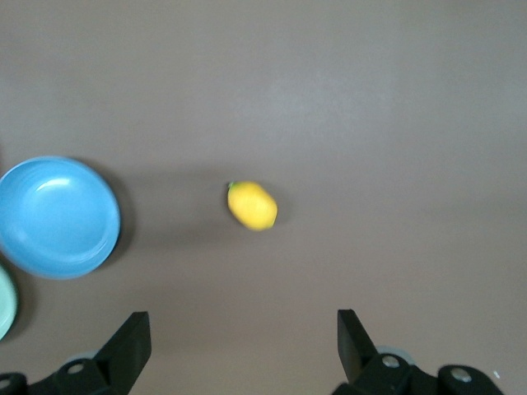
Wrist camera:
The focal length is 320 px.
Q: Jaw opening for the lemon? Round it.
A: about 3 inches
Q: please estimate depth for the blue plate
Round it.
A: about 21 inches
